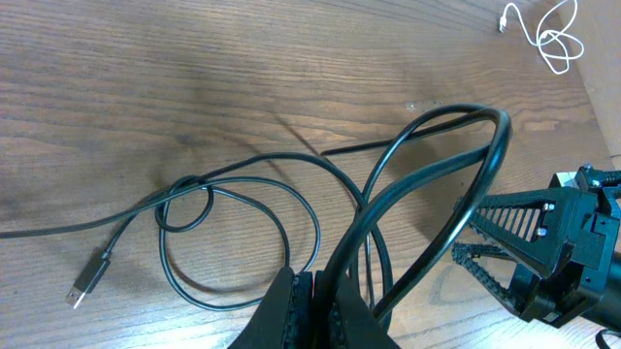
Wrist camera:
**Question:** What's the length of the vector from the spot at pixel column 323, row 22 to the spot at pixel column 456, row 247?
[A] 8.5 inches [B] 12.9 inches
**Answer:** B

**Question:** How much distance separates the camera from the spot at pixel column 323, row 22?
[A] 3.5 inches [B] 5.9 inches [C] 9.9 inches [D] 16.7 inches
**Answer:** D

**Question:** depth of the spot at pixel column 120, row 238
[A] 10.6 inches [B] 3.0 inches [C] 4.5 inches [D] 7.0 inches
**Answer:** A

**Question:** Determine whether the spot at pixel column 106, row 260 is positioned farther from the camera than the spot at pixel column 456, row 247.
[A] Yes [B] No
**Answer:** B

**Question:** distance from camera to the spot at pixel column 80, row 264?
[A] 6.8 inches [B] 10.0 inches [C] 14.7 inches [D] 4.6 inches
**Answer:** B

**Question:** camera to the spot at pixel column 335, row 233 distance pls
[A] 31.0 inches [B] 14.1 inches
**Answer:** B

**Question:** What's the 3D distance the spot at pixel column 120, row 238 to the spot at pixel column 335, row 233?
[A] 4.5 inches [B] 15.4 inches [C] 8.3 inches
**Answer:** C

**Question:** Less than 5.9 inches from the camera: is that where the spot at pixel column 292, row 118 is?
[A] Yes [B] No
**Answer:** B

